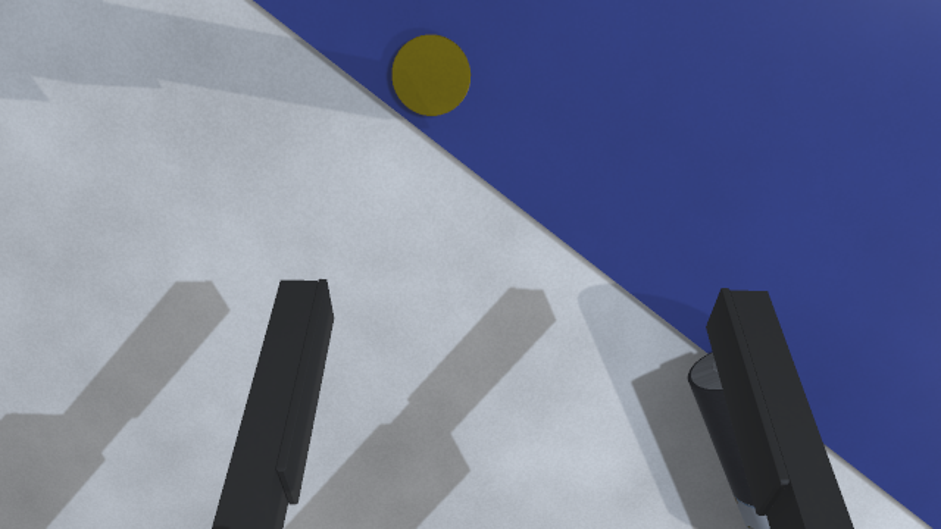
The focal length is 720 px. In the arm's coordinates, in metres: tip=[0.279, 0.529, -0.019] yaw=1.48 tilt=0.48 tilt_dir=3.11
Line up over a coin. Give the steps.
Coin: at (431, 75)
Where the gripper would land: (517, 233)
Gap right in the picture: about -0.023 m
Gap up in the picture: about 0.040 m
Picture right, in the arm's axes = (cos(yaw), sin(yaw)) = (cos(1.48), sin(1.48)) = (0.091, 0.996)
Picture up, in the arm's axes = (-sin(yaw), cos(yaw)) = (-0.996, 0.091)
Move = gap right * picture right + gap up * picture up = -0.023 * (0.091, 0.996) + 0.040 * (-0.996, 0.091) = (-0.042, -0.019) m
Goal = tip + move = (0.279, 0.529) + (-0.042, -0.019) = (0.237, 0.510) m
Distance to move = sqrt((-0.042)^2 + (-0.019)^2) = 0.046 m
Lined up before moving (within 0.02 m)? 0.046 >= 0.02, so no
